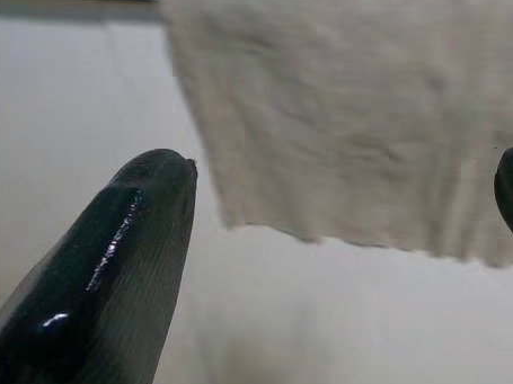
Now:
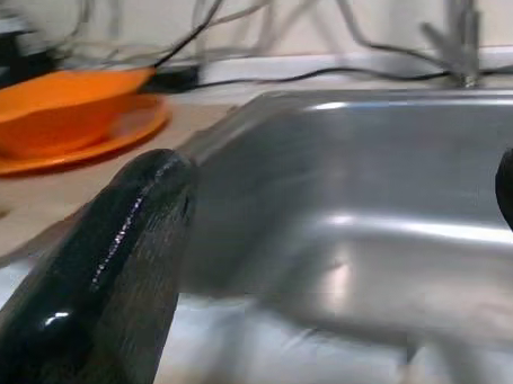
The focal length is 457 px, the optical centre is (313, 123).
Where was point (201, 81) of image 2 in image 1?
out of view
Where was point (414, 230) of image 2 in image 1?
hidden
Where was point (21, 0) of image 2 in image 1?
out of view
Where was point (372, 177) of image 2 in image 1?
out of view
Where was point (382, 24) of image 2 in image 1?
out of view
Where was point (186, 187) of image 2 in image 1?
on the gripper
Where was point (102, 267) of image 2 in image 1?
on the gripper
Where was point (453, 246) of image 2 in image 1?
hidden
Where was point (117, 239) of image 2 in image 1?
on the gripper
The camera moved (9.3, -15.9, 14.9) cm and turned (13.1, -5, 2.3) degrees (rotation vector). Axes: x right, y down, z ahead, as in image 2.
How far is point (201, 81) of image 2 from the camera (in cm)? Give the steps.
Match in image 1: out of view, so can't triangulate
Depth: about 69.1 cm
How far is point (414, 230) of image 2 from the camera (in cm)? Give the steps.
Match in image 1: hidden, so can't triangulate
Depth: about 56.4 cm
